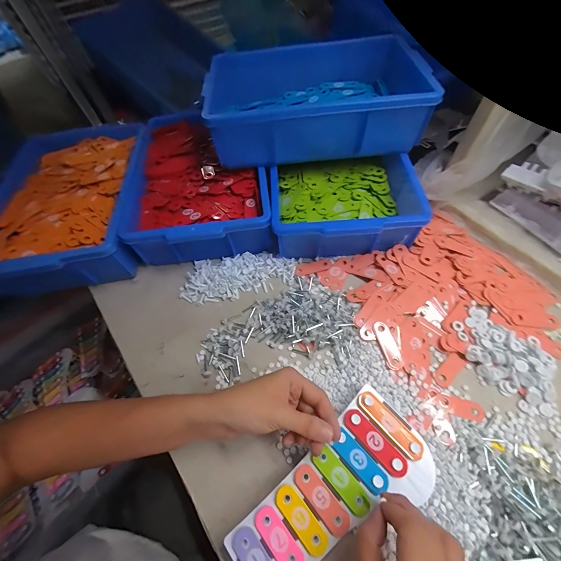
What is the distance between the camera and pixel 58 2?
1.912 feet

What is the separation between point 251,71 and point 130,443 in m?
0.58

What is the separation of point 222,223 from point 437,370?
0.38 meters

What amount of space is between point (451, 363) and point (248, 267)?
0.34 meters

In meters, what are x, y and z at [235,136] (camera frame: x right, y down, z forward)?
(-0.069, -0.220, 0.407)

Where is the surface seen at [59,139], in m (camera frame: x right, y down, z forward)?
(-0.437, -0.280, 0.526)

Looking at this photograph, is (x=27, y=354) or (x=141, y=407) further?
(x=27, y=354)

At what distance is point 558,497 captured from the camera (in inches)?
11.17

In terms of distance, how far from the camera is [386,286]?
1.400ft

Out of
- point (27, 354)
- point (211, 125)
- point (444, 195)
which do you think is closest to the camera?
point (211, 125)

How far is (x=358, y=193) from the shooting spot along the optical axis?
0.52 metres

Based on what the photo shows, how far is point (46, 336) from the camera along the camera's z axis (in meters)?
0.89

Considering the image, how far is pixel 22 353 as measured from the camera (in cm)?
86.5

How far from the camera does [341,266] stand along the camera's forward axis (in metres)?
0.47

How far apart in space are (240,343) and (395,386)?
227 millimetres

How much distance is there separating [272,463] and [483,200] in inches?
22.39

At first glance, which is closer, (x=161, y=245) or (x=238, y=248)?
(x=161, y=245)

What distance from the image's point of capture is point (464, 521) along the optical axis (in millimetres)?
287

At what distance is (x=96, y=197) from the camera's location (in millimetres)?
486

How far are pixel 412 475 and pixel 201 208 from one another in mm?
490

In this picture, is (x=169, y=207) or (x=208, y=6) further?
(x=208, y=6)

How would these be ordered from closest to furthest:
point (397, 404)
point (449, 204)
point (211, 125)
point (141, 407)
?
point (141, 407), point (397, 404), point (211, 125), point (449, 204)

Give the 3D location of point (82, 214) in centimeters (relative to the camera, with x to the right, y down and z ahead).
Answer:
(-34.9, -11.5, 46.8)
